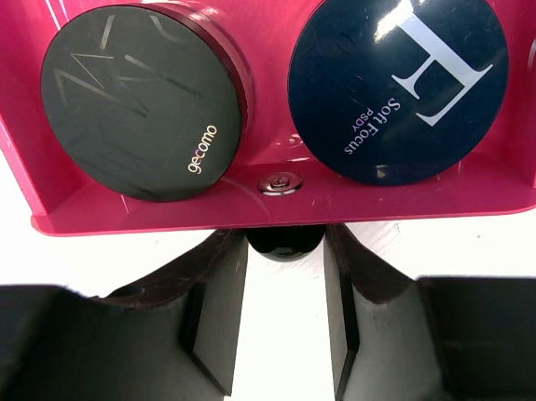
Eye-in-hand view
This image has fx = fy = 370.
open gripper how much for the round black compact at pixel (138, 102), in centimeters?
6 centimeters

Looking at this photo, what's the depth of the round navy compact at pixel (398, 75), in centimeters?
10 centimeters

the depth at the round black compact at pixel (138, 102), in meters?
0.11 meters

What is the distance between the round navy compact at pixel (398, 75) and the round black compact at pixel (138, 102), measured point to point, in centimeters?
8 centimeters

